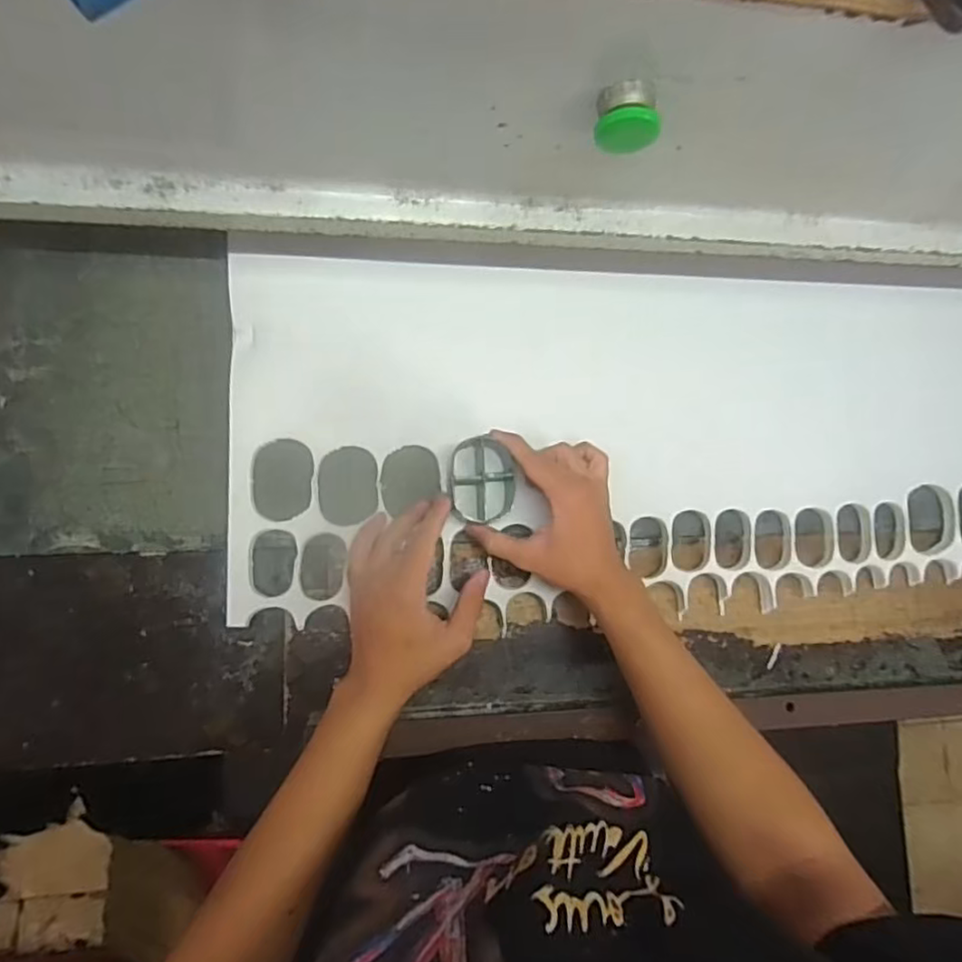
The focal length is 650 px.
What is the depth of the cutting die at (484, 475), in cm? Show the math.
Edge pixels: (483, 435), (483, 525)
Actual size ≈ 7.6 cm
Apparent size = 525 - 435 = 90 px
Depth = focal length × actual size / apparent size = 650 × 7.6 / 90 = 54.9 cm
